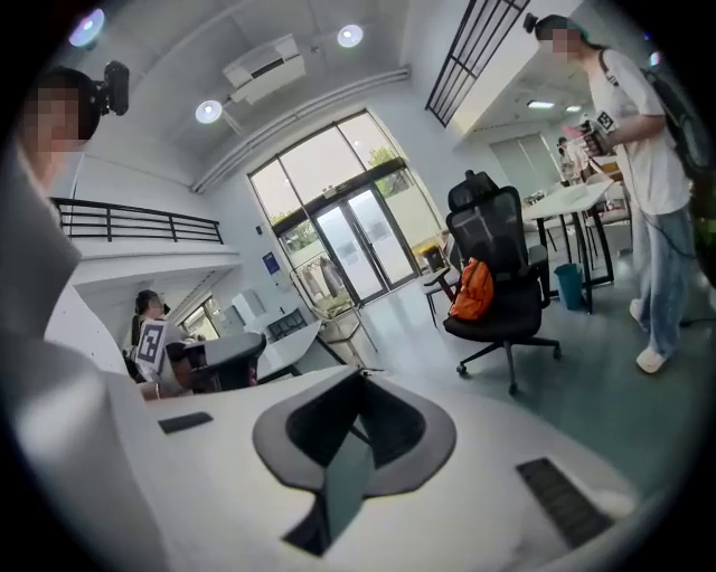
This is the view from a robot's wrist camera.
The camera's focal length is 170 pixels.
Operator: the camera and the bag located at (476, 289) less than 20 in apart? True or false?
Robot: false
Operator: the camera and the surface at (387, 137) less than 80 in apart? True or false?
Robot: false
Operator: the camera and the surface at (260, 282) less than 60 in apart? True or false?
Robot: false
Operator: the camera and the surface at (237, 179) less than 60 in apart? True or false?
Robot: false
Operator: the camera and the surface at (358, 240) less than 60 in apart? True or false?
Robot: false
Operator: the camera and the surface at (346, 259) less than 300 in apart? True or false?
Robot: true
